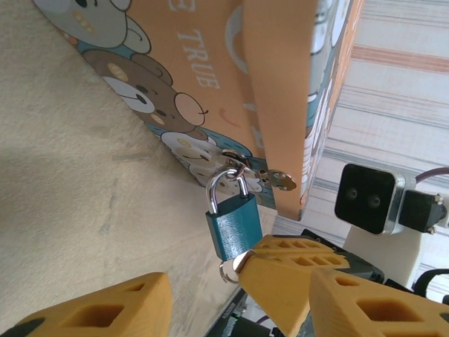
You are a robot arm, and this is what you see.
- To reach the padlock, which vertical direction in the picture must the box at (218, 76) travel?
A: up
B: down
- B
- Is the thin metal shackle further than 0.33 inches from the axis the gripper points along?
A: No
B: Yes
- B
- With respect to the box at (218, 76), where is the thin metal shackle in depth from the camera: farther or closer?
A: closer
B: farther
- B
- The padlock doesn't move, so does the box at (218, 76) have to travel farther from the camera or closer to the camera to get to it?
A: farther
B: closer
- A
